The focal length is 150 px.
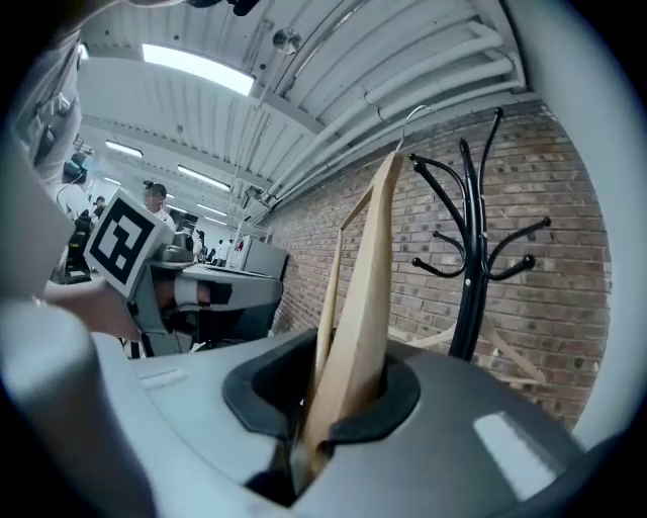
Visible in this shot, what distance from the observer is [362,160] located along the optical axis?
132.2 cm

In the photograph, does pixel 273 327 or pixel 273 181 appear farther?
pixel 273 181

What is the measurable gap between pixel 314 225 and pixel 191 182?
4.190 metres

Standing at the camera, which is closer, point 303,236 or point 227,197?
point 303,236

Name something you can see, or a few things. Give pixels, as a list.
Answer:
- rack (471, 268)
- hanger (366, 283)

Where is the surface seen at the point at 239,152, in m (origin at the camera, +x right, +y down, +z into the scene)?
(-1.468, -1.805, 2.070)

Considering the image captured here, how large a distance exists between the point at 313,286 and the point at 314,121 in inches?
68.70

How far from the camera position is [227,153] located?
2.108m

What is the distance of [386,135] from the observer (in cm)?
101.1

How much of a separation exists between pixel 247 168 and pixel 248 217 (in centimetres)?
223.8

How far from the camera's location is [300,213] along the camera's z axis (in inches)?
83.70

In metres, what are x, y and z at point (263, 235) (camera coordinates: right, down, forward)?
(-1.344, -0.510, 3.125)

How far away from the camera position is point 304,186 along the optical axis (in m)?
2.116

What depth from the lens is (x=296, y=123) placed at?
1.260m

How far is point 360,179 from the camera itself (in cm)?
127.1

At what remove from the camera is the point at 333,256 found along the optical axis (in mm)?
1289

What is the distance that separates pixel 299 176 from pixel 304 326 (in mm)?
1791
